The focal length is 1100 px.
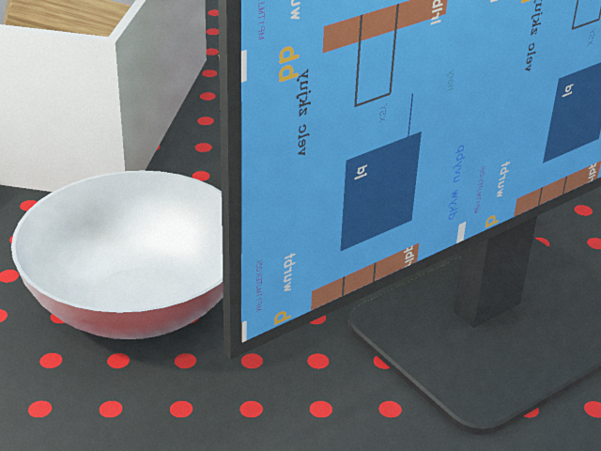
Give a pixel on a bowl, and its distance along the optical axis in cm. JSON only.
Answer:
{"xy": [124, 253], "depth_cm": 98.4}

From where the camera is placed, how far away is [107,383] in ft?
2.836

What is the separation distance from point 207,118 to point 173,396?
1.380 ft

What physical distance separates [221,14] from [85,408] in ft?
1.248

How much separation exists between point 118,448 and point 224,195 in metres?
0.257

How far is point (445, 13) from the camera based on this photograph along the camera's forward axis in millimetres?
683

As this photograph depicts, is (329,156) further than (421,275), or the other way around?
(421,275)

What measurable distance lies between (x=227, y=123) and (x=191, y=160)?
1.681 feet

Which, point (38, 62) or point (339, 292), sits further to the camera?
point (38, 62)

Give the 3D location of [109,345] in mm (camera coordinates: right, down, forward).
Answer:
(-156, 98, 900)

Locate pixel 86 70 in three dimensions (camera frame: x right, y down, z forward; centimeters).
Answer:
(-19.1, -13.8, 98.6)

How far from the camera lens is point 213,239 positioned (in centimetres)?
96.6

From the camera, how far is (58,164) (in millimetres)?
1054

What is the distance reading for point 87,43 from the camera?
38.18 inches

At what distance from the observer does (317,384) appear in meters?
0.870

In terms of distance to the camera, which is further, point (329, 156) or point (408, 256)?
point (408, 256)

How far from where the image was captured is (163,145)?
3.769ft

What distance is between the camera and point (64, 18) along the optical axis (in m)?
1.085
